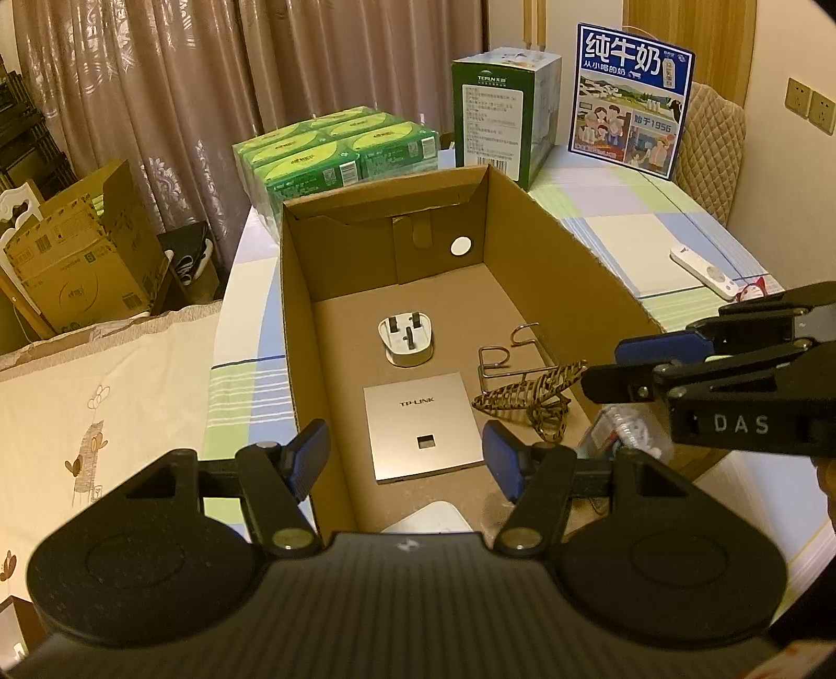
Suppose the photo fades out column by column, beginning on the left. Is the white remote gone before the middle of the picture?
No
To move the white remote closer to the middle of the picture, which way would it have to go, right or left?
Left
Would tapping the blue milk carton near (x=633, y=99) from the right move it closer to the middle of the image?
Yes
